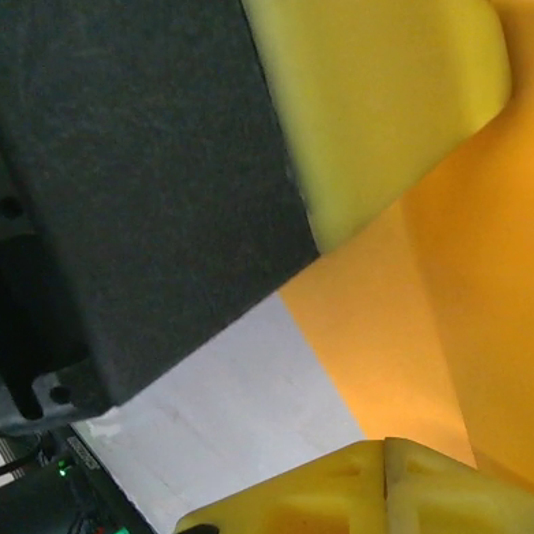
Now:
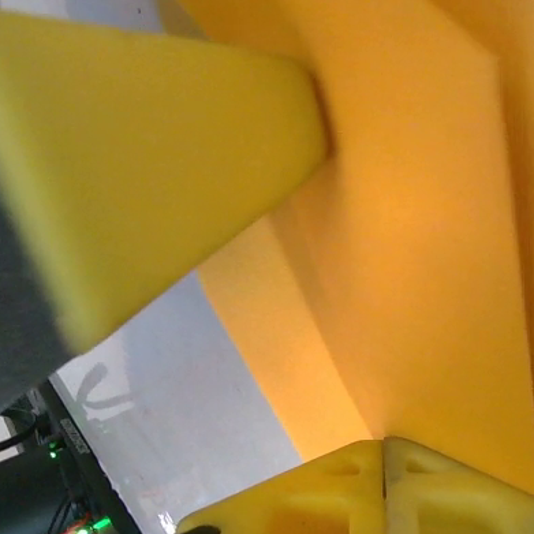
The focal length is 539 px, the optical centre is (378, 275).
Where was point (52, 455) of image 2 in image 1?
[61, 473]
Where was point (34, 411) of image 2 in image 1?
[36, 431]
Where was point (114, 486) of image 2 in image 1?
[129, 498]
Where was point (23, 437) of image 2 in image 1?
[25, 461]
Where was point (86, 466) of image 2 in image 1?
[98, 481]
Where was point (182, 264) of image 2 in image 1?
moved
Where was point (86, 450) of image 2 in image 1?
[96, 465]
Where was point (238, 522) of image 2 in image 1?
on the gripper
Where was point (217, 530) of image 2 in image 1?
on the gripper
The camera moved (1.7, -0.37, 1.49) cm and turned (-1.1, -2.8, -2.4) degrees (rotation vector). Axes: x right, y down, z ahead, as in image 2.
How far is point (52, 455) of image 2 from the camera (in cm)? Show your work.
Match in image 1: (61, 473)
Lens distortion: small
Without the rotation = (61, 473) rotated by (1.1, 2.8, 2.4) degrees = (90, 444)
Disparity in x = 90 - 52 = 38 px
Pixels from centre = 90 - 378 = -288 px
Depth = (focal length × move right - pixels from centre × move ahead) / disparity = (539 × 1.7 - (-288) × 1.49) / 38 = (916.3 - (-429.12)) / 38 = 1345.42 / 38 = 35.4 cm
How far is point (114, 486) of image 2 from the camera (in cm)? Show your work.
Match in image 1: (129, 498)
Lens distortion: small
Without the rotation = (129, 498) rotated by (1.1, 2.8, 2.4) degrees = (153, 472)
Disparity in x = 153 - 114 = 39 px
Pixels from centre = 153 - 378 = -225 px
Depth = (focal length × move right - pixels from centre × move ahead) / disparity = (539 × 1.7 - (-225) × 1.49) / 39 = (916.3 - (-335.25)) / 39 = 1251.55 / 39 = 32.1 cm
